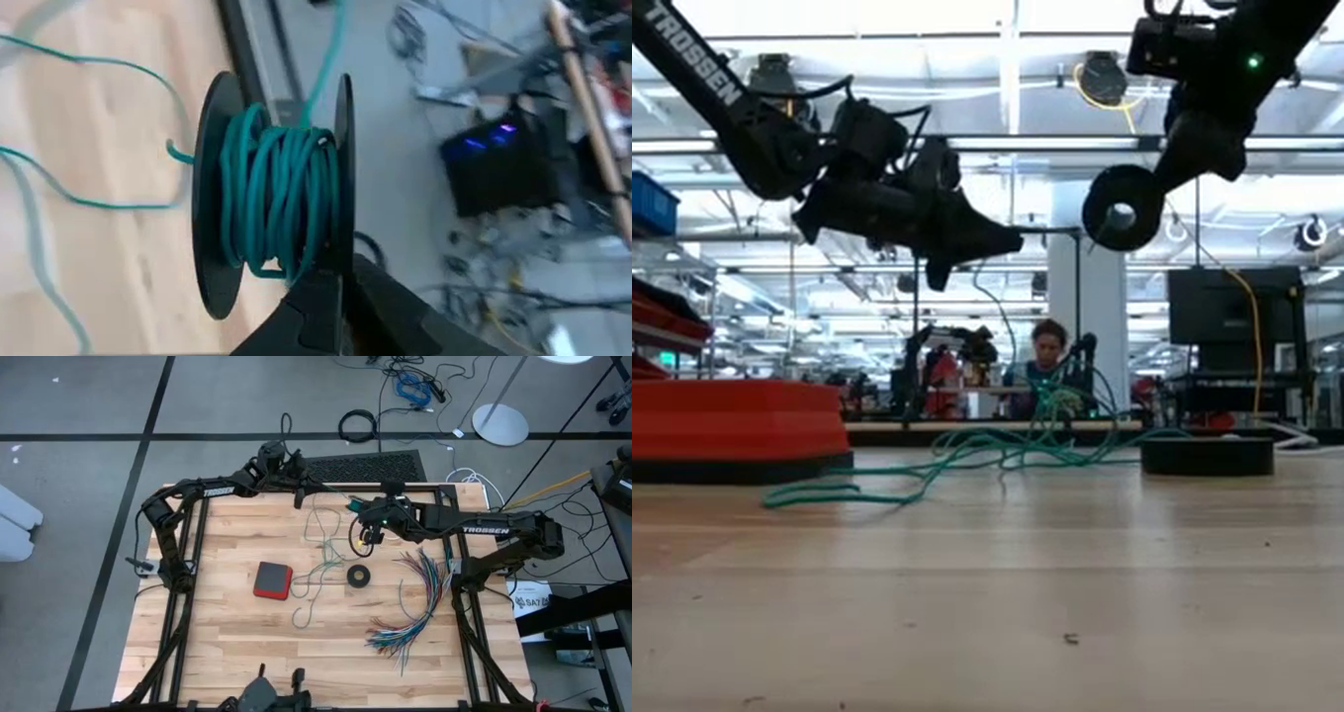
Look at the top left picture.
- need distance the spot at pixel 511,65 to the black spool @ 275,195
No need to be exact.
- 262 cm
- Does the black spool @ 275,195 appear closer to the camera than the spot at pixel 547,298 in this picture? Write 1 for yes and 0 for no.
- 1
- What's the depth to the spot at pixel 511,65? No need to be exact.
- 240 cm
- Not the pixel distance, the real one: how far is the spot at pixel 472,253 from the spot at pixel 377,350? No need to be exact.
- 247 cm
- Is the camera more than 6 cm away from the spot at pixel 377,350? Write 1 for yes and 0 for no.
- 1
